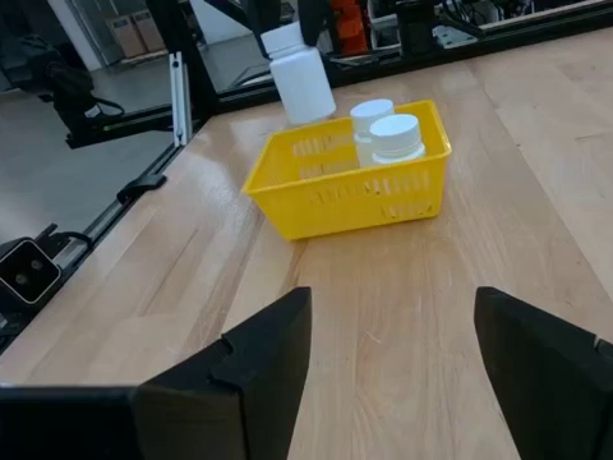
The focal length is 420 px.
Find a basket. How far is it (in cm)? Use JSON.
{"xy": [350, 185], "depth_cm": 29.9}
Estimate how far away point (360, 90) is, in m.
0.625
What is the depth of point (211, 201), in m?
0.440
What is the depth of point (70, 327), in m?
0.322
